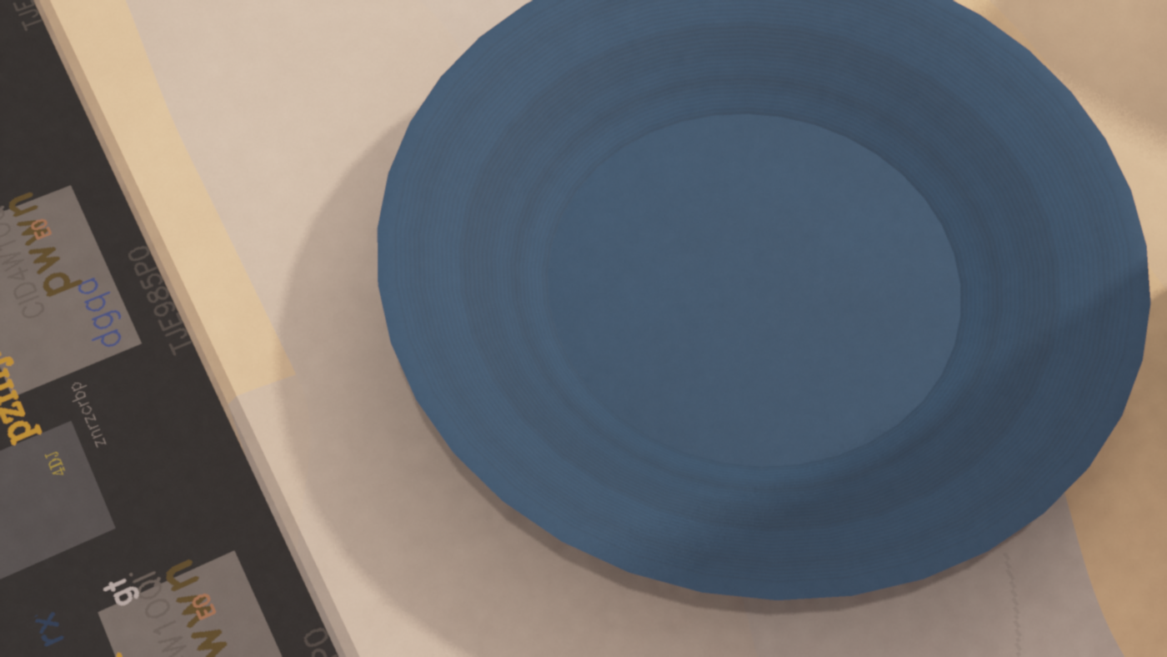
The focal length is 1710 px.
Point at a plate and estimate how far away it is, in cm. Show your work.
Location: (764, 284)
Opposite edges: (381, 300), (1150, 300)
Size in the image = 1150 − 381 = 769 px
Real size ≈ 13.9 cm
Distance from the camera = focal length × real size ÷ size in the image = 1710 × 13.9 ÷ 769 = 30.9 cm
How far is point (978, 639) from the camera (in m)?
0.297
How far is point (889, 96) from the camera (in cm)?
34.5
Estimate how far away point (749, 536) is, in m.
0.291
